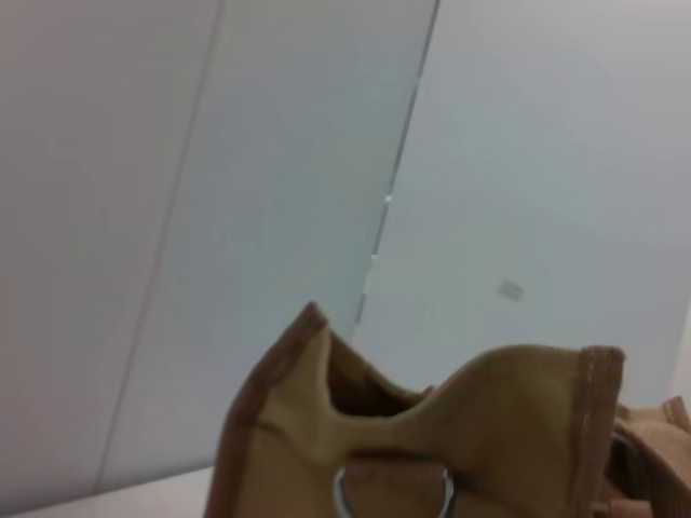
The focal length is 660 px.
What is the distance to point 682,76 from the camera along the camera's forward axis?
0.807m

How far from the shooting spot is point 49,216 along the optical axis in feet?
1.643

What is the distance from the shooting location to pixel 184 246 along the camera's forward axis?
0.626 m

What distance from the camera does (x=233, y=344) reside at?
28.11 inches

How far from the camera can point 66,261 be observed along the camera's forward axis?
52.1 centimetres

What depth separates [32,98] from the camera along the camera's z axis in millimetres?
474

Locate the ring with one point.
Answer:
(391, 500)

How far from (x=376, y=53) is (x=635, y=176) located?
1.170ft

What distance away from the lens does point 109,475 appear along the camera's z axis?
598mm

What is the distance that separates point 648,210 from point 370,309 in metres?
0.371

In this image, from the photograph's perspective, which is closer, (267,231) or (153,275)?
(153,275)

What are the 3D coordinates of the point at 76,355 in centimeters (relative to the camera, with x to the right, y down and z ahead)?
(-21.5, 7.7, 54.5)

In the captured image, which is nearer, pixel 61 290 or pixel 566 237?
pixel 61 290

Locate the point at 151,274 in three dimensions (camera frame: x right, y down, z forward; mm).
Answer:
(-169, 11, 597)

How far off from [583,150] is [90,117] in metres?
0.600

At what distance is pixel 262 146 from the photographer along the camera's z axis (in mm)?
696

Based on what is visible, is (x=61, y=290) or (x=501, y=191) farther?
(x=501, y=191)

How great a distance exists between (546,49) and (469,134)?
147 mm
